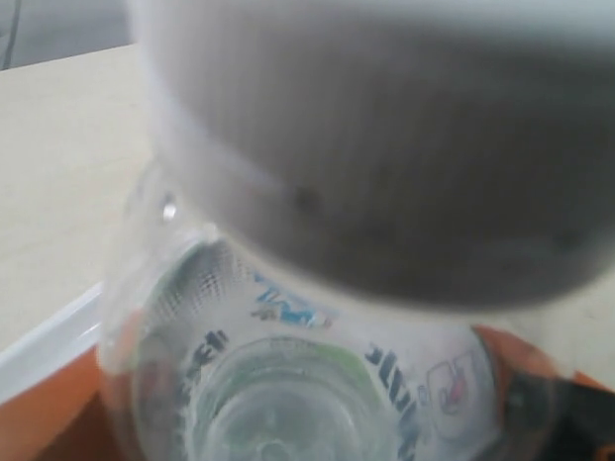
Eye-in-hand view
- measured depth of the spot at pixel (73, 73): 41 centimetres.
- which farther the spot at pixel (563, 332) vs the spot at pixel (35, 340): The spot at pixel (563, 332).
- more distant of the spot at pixel (52, 276) / the spot at pixel (99, 37): The spot at pixel (99, 37).
- the spot at pixel (26, 57) z distance from camera: 48 centimetres.
- camera depth of the spot at pixel (40, 95): 39 centimetres.
- the spot at pixel (40, 95) ↔ the spot at pixel (35, 340) distance: 23 centimetres.
